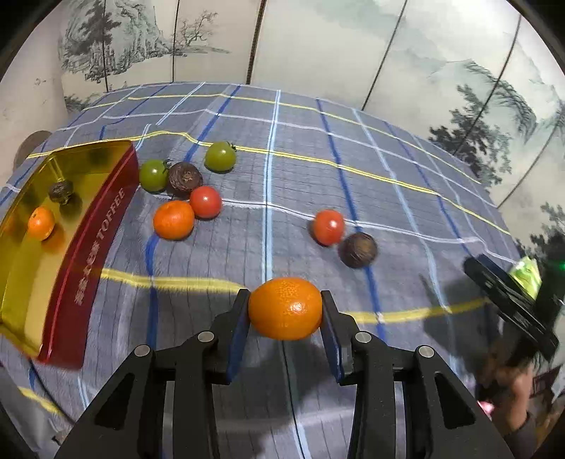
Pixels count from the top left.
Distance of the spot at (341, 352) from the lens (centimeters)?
Roughly 6.9 centimeters.

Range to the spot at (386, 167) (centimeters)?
Around 34.2 centimeters.

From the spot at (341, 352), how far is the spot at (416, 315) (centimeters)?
roughly 17.2 centimeters

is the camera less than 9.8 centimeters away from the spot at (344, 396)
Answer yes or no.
no

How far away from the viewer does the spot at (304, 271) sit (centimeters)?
It's roughly 19.2 centimeters from the lens.

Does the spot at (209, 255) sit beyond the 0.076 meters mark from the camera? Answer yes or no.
yes

